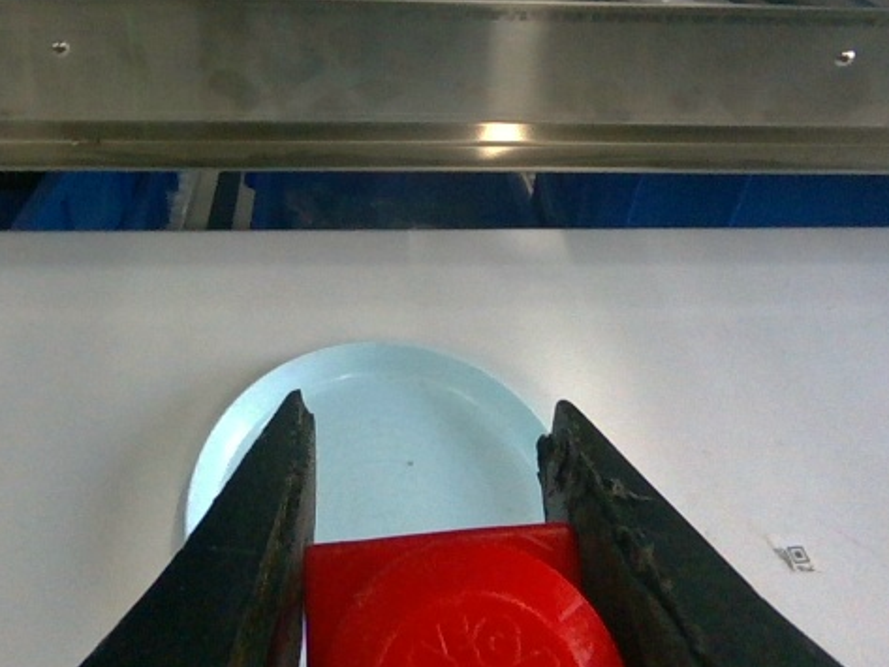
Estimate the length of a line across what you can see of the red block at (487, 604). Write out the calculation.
True size ≈ 2.8 cm
Endpoints: (305, 604), (591, 604)
Apparent size = 591 - 305 = 286 px
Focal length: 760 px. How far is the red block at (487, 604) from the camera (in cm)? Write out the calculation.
Distance from the camera = focal length * true size / apparent size = 760 * 2.8 / 286 = 7.4 cm
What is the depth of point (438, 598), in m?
0.07
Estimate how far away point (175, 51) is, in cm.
38.2
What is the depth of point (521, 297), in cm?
48.0
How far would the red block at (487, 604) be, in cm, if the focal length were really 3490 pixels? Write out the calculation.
Distance from the camera = focal length * true size / apparent size = 3490 * 2.8 / 286 = 34.2 cm
